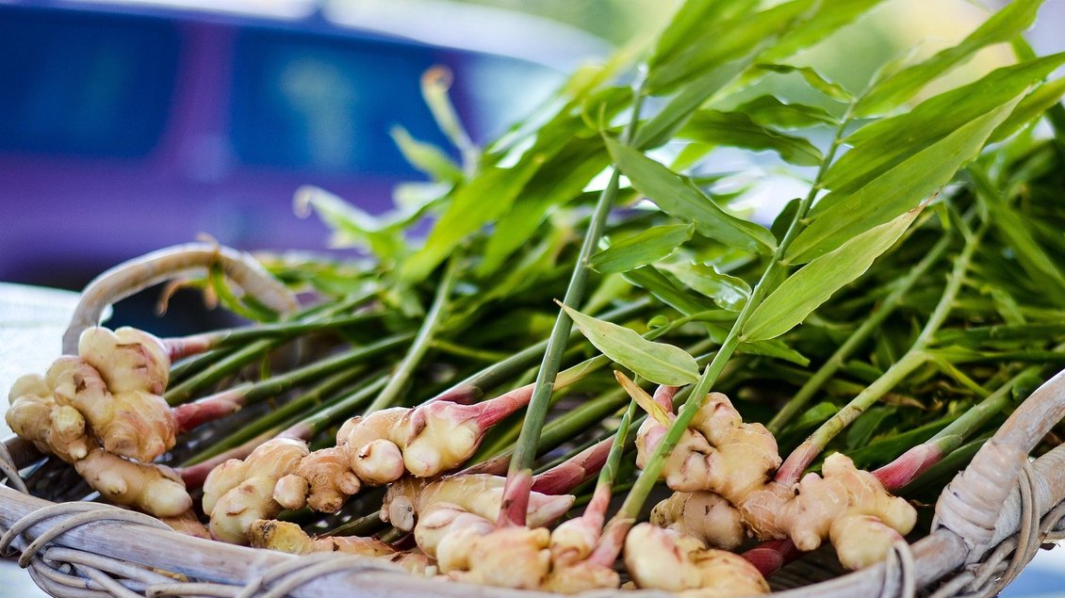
the ginger stem at (x=564, y=330) camera distance: 672 millimeters.
closer to camera (the basket handle at (x=169, y=269) vs the leaf blade at (x=822, y=279)): The leaf blade.
